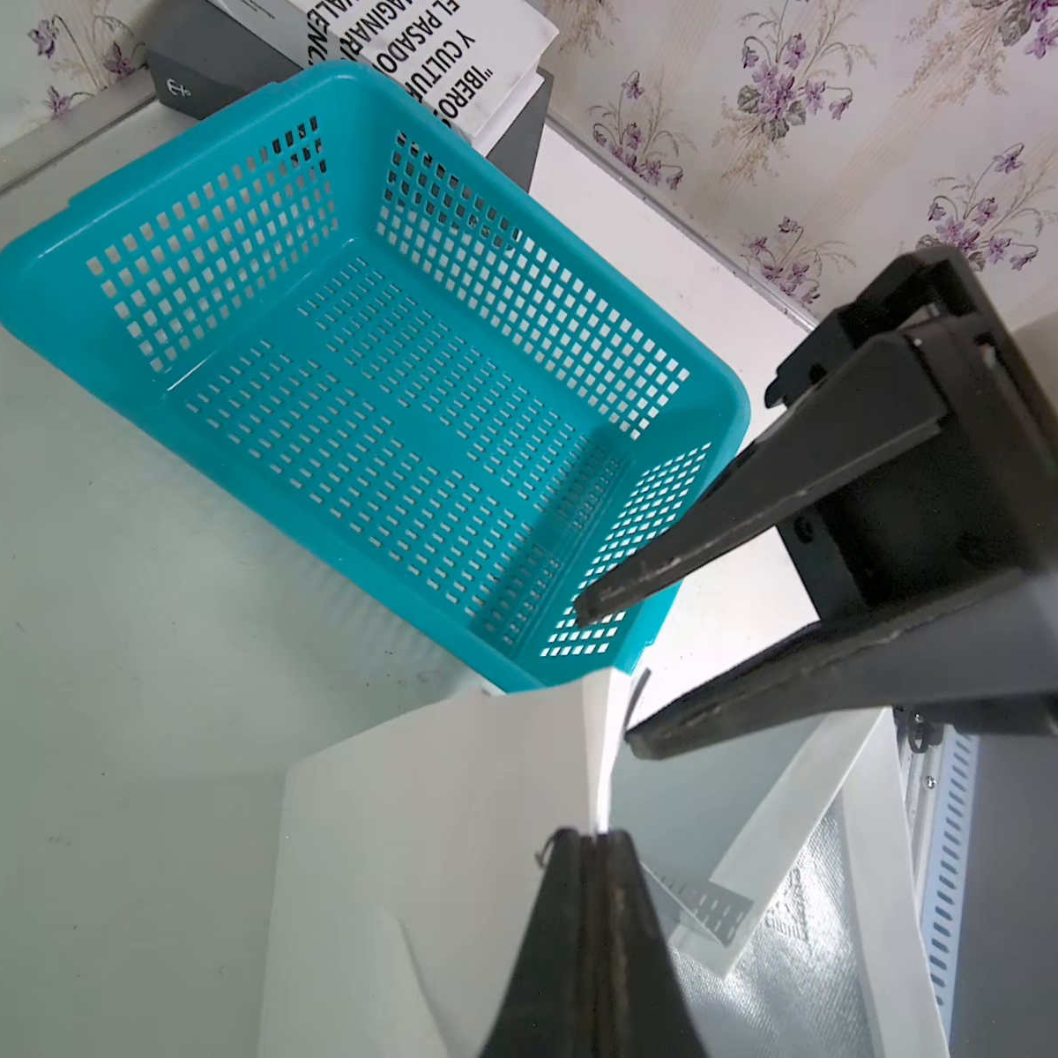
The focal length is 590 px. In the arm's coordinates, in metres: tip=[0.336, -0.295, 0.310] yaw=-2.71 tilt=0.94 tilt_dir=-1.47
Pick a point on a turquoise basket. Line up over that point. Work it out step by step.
Turquoise basket: pixel (306, 292)
Going straight down, the gripper lands at: (545, 846)
Error right in the image ~ -0.099 m
Error up in the image ~ 0.322 m
Image right, in the arm's axes = (cos(yaw), sin(yaw)) = (cos(-2.71), sin(-2.71)) = (-0.908, -0.418)
Image up, in the arm's axes = (-sin(yaw), cos(yaw)) = (0.418, -0.908)
Move = error right * image right + error up * image up = -0.099 * (-0.908, -0.418) + 0.322 * (0.418, -0.908) = (0.224, -0.251) m
New position = tip + move = (0.336, -0.295) + (0.224, -0.251) = (0.560, -0.546) m
Length of the move = sqrt(0.224**2 + (-0.251)**2) = 0.336 m
Lined up to begin with (within 0.02 m)? 0.336 >= 0.02, so no
